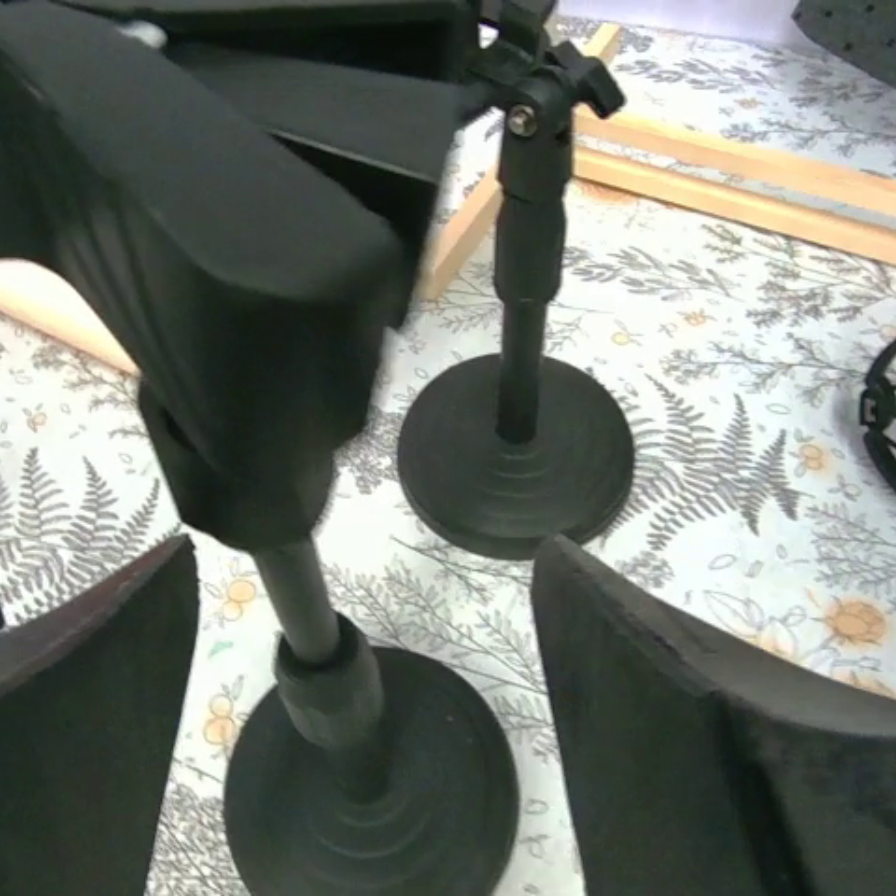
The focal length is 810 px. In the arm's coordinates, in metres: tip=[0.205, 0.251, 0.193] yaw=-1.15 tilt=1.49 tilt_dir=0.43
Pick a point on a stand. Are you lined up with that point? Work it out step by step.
Stand: pixel (516, 443)
Spot straight below the gripper: (391, 671)
Error right in the picture ≈ 0.049 m
Error up in the picture ≈ 0.144 m
Picture right, in the arm's axes = (cos(yaw), sin(yaw)) = (cos(-1.15), sin(-1.15)) = (0.408, -0.913)
Picture up, in the arm's axes = (-sin(yaw), cos(yaw)) = (0.913, 0.408)
Move = error right · picture right + error up · picture up = 0.049 · (0.408, -0.913) + 0.144 · (0.913, 0.408) = (0.151, 0.014) m
Goal = tip + move = (0.205, 0.251) + (0.151, 0.014) = (0.356, 0.265) m
Distance to move = √(0.151² + 0.014²) = 0.152 m
Lined up (within 0.02 m)? 0.152 ≥ 0.02, so no
